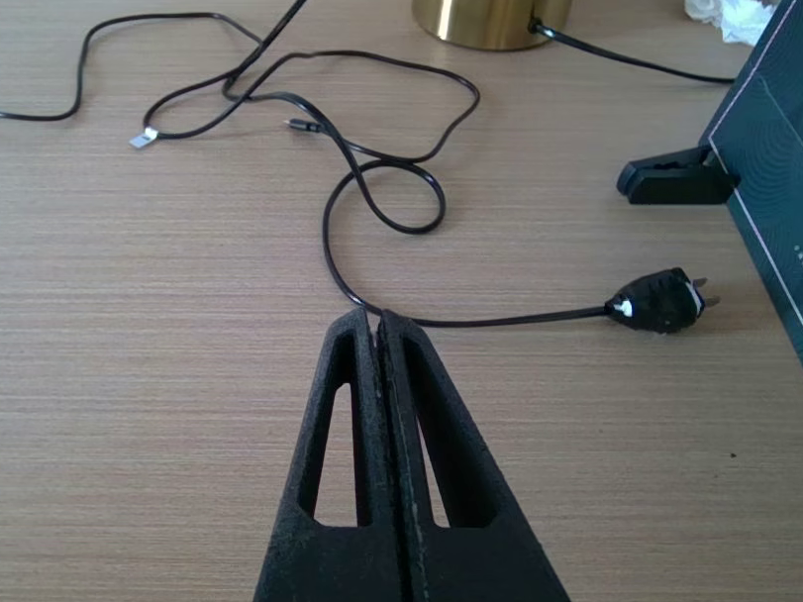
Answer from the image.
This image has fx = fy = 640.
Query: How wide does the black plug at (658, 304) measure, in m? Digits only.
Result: 0.033
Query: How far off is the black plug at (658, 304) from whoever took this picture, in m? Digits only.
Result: 0.333
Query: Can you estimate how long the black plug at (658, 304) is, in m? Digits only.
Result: 0.049
